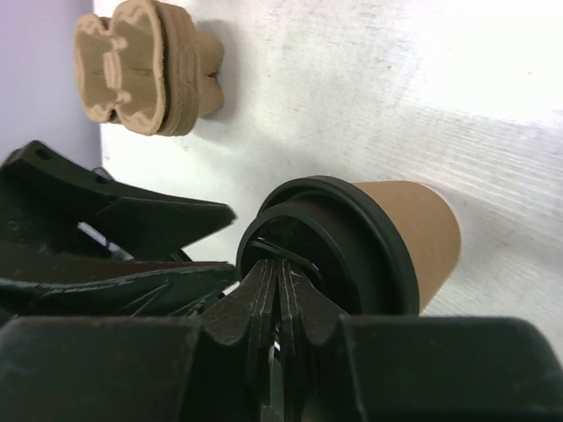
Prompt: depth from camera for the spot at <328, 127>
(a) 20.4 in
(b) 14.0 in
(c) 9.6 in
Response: (c)

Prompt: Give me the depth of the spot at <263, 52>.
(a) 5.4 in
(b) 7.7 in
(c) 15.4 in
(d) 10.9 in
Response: (d)

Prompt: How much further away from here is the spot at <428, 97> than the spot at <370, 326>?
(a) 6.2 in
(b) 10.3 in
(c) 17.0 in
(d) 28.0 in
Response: (a)

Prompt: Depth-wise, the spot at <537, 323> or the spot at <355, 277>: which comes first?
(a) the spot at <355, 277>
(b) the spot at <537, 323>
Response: (a)

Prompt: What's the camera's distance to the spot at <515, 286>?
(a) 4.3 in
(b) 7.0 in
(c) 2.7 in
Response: (b)

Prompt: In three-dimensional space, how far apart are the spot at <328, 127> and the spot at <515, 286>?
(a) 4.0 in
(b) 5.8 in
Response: (b)

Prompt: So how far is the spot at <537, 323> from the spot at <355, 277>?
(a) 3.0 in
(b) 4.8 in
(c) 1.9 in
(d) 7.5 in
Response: (b)

